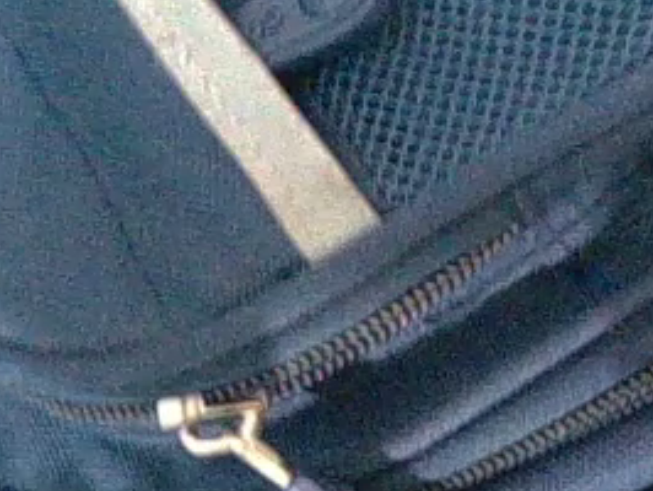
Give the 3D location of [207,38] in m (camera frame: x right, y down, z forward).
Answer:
(-0.014, -0.025, 0.124)

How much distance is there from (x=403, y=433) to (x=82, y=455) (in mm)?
52

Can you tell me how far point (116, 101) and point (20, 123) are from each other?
0.058 feet

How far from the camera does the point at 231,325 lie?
0.117 m

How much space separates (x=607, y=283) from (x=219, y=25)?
57 mm

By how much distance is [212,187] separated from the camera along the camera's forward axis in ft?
0.402

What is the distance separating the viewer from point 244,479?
0.134m

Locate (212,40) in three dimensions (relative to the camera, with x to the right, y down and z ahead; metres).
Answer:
(-0.013, -0.025, 0.124)

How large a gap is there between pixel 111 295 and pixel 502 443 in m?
0.054

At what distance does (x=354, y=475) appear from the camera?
0.129m

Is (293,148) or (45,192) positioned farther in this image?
(45,192)

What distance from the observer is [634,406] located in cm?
12.1

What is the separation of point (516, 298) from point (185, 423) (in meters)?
0.044

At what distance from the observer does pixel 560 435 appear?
0.405ft

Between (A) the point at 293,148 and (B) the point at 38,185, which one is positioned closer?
(A) the point at 293,148

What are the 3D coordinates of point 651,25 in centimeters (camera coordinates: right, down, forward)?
(3.6, -2.4, 10.4)

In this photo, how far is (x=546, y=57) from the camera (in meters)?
0.108

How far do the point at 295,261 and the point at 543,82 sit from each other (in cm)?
3.5

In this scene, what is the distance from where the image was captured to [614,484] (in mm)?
125

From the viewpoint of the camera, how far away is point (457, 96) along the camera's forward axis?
0.112 metres
